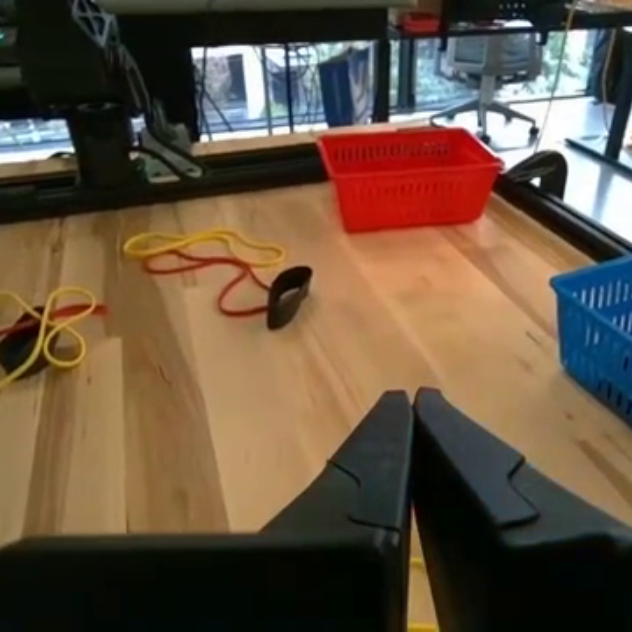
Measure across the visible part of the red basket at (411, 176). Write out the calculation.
True size ≈ 14.0 cm
Edge pixels: (335, 183), (498, 173)
Apparent size = √((498 − 335)² + (183 − 173)²) = 163 px
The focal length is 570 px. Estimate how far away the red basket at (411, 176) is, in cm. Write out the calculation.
Depth = focal length × true size / apparent size = 570 × 14.0 / 163 = 49.0 cm
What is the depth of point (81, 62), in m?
0.463
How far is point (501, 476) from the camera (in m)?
0.069
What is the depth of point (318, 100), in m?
3.299
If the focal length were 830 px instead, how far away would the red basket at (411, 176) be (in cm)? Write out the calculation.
Depth = focal length × true size / apparent size = 830 × 14.0 / 163 = 71.3 cm
